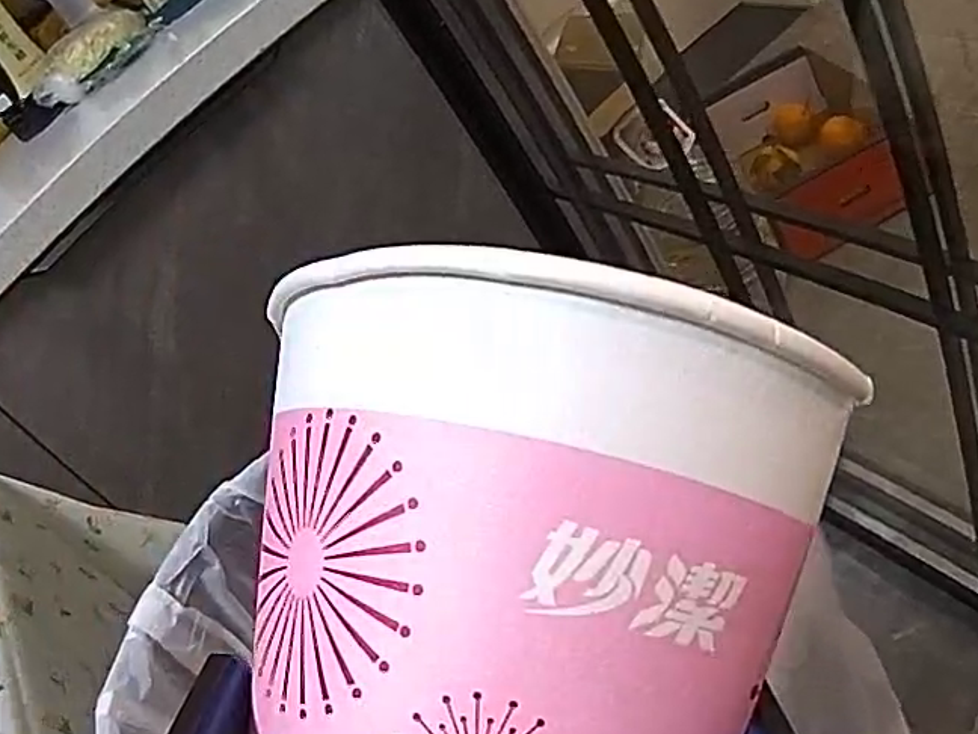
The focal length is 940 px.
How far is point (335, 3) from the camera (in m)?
0.790
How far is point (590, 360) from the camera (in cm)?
8.9
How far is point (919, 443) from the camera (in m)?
0.822
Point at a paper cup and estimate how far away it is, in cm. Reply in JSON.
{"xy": [532, 636], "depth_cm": 9.1}
